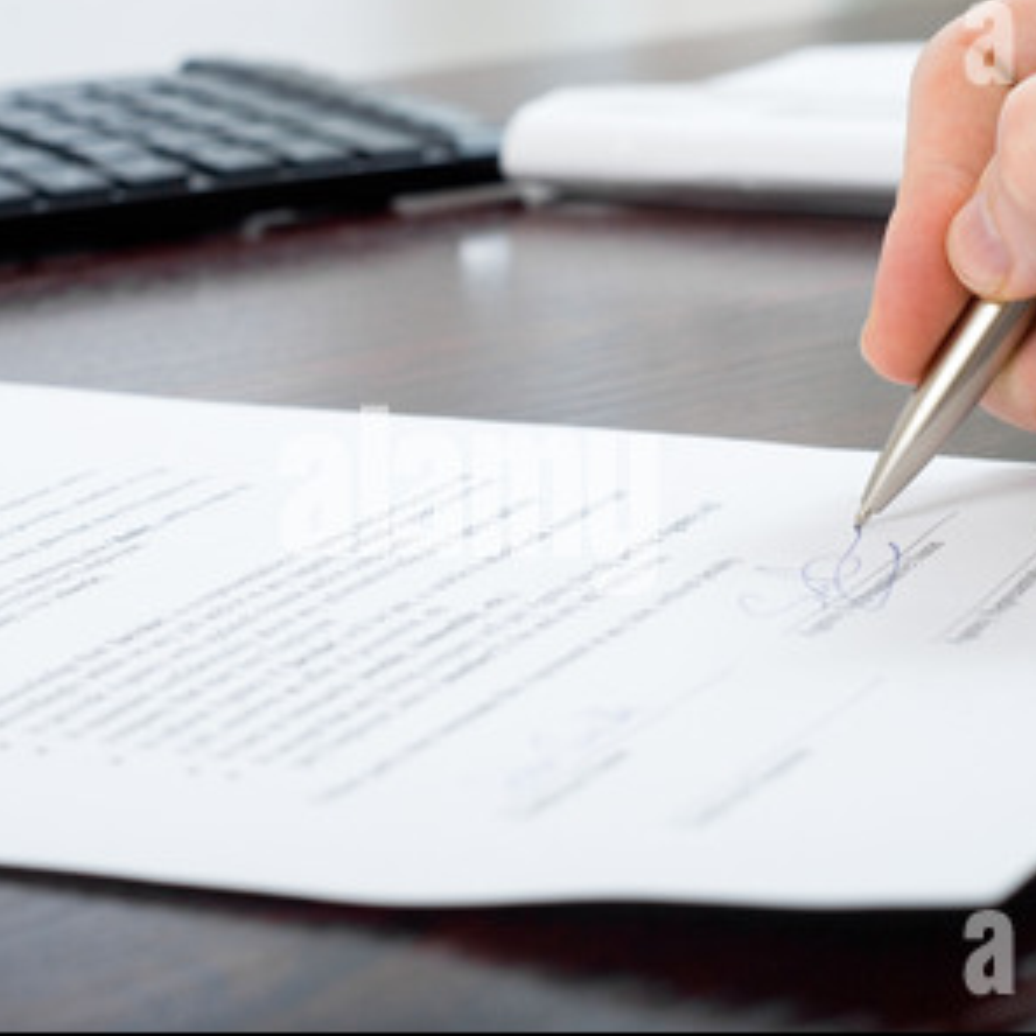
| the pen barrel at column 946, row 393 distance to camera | 44 cm |
